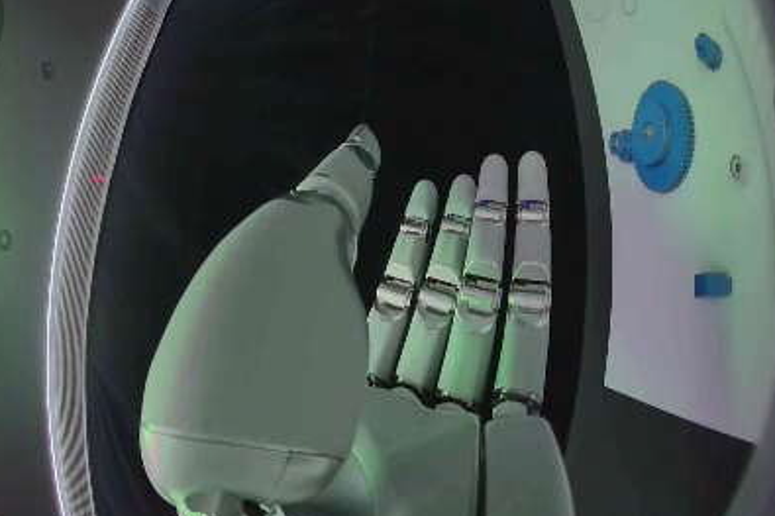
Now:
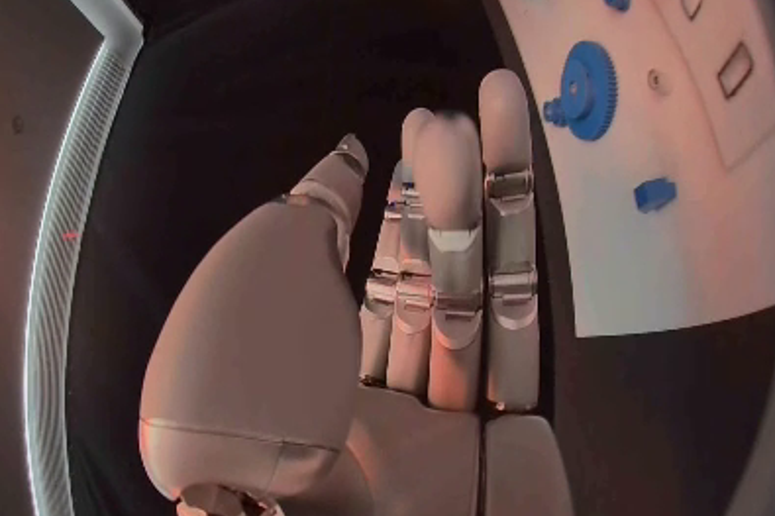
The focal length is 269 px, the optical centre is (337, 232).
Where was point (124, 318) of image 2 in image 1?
[147, 269]
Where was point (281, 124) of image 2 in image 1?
[319, 88]
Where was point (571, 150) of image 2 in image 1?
[634, 192]
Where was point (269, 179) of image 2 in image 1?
[301, 143]
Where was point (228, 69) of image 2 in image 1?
[265, 23]
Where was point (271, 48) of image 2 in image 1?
[312, 5]
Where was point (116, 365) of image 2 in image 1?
[137, 314]
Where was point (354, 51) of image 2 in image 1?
[401, 19]
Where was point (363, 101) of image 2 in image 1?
[408, 74]
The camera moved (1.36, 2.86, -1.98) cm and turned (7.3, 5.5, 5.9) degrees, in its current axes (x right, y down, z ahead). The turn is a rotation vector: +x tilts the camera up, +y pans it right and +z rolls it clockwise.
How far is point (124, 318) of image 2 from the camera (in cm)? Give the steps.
In image 1: (147, 269)
Lens distortion: too large to triangulate
Depth by eye ≈ 64.0 cm
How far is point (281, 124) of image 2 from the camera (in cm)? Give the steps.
In image 1: (319, 88)
Lens distortion: too large to triangulate
Depth by eye ≈ 61.1 cm
